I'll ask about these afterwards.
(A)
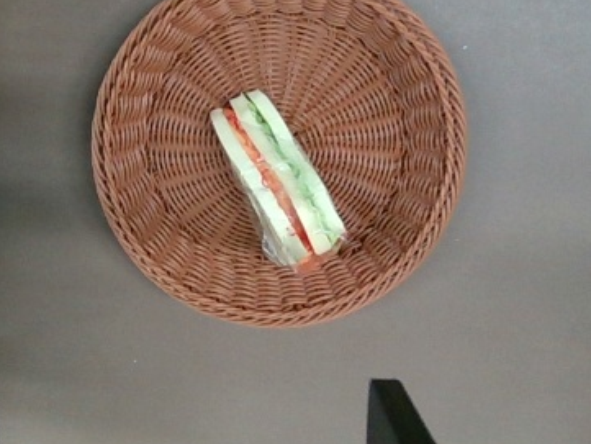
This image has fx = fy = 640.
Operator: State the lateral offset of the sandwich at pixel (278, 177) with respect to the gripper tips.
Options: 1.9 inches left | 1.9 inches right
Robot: 1.9 inches right
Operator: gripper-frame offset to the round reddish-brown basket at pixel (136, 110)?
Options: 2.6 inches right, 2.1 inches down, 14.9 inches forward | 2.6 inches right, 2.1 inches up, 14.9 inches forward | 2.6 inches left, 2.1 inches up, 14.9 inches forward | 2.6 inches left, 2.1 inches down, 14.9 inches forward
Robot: 2.6 inches left, 2.1 inches up, 14.9 inches forward
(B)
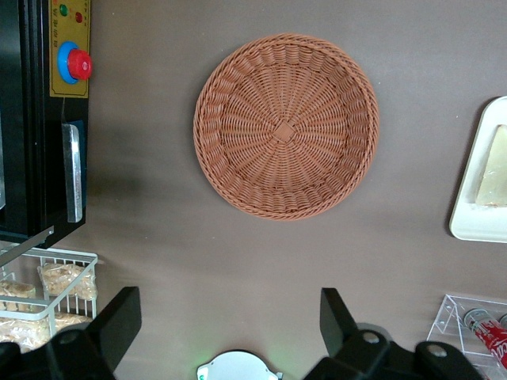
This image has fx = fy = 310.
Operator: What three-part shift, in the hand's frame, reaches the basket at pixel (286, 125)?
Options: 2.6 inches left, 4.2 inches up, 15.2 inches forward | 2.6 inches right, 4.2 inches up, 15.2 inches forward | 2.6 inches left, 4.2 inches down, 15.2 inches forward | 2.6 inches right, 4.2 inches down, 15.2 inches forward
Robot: 2.6 inches right, 4.2 inches up, 15.2 inches forward
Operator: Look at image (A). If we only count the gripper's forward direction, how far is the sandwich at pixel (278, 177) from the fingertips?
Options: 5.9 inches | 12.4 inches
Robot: 12.4 inches
